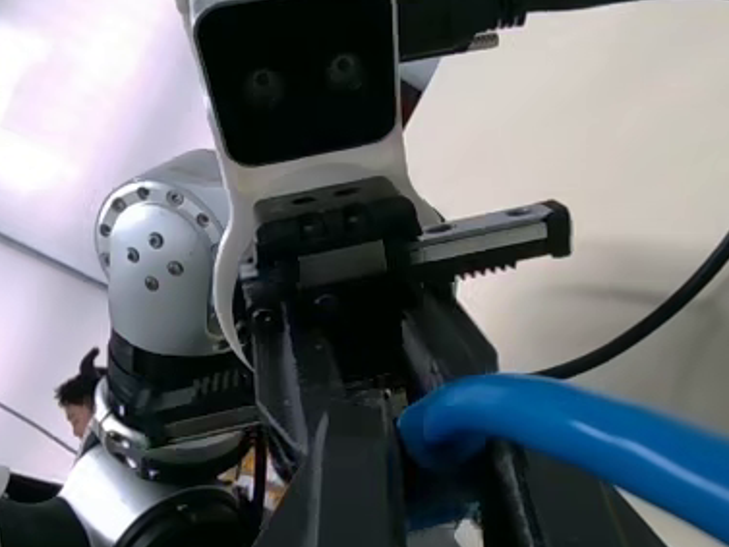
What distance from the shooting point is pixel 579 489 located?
6.9cm

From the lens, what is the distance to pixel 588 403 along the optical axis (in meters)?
0.062

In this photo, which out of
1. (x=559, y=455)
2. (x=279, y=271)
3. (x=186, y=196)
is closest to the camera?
(x=559, y=455)

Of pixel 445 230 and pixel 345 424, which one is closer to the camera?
pixel 345 424

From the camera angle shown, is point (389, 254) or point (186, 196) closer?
point (389, 254)

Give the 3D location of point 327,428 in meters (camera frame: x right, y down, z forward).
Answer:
(-0.004, 0.016, 0.078)

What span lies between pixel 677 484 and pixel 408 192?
5.22 inches

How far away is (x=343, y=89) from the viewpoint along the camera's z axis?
15.9 centimetres

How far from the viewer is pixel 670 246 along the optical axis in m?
0.287

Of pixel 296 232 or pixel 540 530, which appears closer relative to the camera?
pixel 540 530

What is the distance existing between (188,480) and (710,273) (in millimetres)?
210

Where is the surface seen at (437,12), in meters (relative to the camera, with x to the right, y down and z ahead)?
(0.016, -0.056, 0.169)

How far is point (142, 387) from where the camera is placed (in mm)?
271

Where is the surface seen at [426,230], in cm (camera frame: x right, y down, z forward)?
(1.4, -0.9, 17.7)

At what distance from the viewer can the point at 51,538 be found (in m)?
0.290

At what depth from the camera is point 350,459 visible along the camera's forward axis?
0.073 meters

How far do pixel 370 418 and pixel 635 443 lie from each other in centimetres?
3.0

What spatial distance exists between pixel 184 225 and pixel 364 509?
18.6 cm

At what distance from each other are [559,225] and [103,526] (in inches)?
8.96

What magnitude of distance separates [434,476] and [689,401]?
18.9cm

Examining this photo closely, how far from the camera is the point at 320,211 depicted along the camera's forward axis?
16.3 cm

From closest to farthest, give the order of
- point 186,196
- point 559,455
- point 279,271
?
1. point 559,455
2. point 279,271
3. point 186,196

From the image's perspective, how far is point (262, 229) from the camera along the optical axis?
0.162 meters
